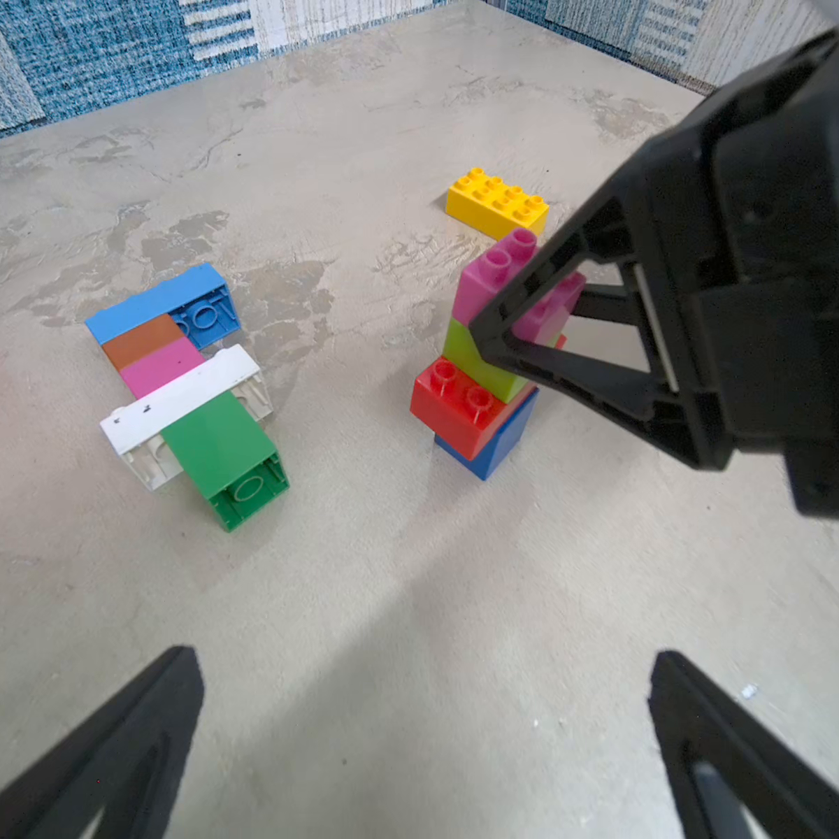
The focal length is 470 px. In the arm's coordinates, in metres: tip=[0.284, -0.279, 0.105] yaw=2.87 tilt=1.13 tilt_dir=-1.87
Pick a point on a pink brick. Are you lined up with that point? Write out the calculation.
Pink brick: at (147, 374)
Where the gripper would land, going straight down: (418, 725)
Error right in the image ~ -0.118 m
Error up in the image ~ 0.117 m
Image right, in the arm's axes = (cos(yaw), sin(yaw)) = (cos(2.87), sin(2.87)) = (-0.963, 0.268)
Image up, in the arm's axes = (-sin(yaw), cos(yaw)) = (-0.268, -0.963)
Move = error right * image right + error up * image up = -0.118 * (-0.963, 0.268) + 0.117 * (-0.268, -0.963) = (0.082, -0.144) m
Target = tip + move = (0.284, -0.279) + (0.082, -0.144) = (0.366, -0.423) m
Length of the move = sqrt(0.082**2 + (-0.144)**2) = 0.166 m
Lined up (within 0.02 m)? 0.166 >= 0.02, so no
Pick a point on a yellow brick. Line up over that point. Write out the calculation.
Yellow brick: at (491, 205)
Where the gripper would land, going straight down: (418, 725)
Error right in the image ~ 0.047 m
Error up in the image ~ 0.276 m
Image right, in the arm's axes = (cos(yaw), sin(yaw)) = (cos(2.87), sin(2.87)) = (-0.963, 0.268)
Image up, in the arm's axes = (-sin(yaw), cos(yaw)) = (-0.268, -0.963)
Move = error right * image right + error up * image up = 0.047 * (-0.963, 0.268) + 0.276 * (-0.268, -0.963) = (-0.119, -0.253) m
Target = tip + move = (0.284, -0.279) + (-0.119, -0.253) = (0.165, -0.532) m
Length of the move = sqrt((-0.119)**2 + (-0.253)**2) = 0.280 m
Lined up already (within 0.02 m)? 0.280 >= 0.02, so no
